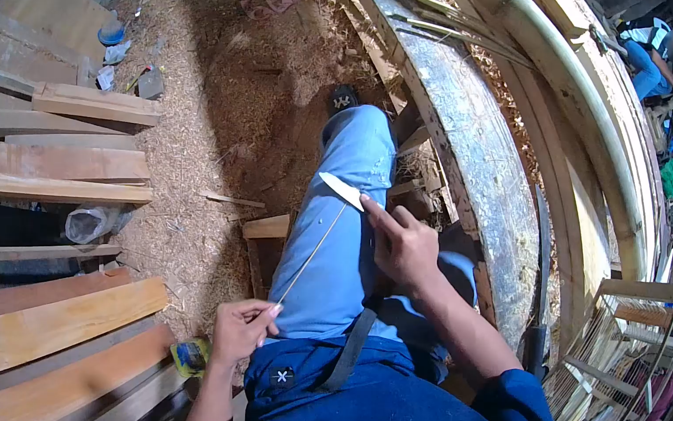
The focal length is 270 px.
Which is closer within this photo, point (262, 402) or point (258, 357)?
point (262, 402)

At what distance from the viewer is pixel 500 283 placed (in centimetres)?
35.2

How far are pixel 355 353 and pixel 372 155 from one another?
294mm

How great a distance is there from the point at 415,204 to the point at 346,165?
44.2 cm

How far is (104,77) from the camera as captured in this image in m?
0.862

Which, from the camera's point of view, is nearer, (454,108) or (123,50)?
(454,108)

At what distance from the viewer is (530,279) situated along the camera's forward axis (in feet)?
1.153

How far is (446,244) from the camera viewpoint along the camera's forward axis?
814mm

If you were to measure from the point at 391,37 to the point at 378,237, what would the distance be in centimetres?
33.5

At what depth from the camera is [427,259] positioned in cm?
37.3

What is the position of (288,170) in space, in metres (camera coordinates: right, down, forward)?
(-0.169, -0.139, 0.936)

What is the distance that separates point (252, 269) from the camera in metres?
0.791

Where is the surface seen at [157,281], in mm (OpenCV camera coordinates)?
(-604, 248, 750)

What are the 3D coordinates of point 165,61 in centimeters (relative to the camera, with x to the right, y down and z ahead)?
(-77.3, -68.7, 91.5)

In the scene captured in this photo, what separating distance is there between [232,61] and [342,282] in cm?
100.7

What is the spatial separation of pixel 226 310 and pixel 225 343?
51 mm

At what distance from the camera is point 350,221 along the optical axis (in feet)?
1.304

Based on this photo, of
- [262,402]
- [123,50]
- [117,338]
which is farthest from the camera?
[123,50]

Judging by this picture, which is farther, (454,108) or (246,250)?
(246,250)

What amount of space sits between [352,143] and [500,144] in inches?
9.47

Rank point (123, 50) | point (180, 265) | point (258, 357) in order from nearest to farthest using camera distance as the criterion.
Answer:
point (258, 357)
point (180, 265)
point (123, 50)

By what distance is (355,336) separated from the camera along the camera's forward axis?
1.205 ft

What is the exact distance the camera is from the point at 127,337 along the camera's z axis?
2.014ft
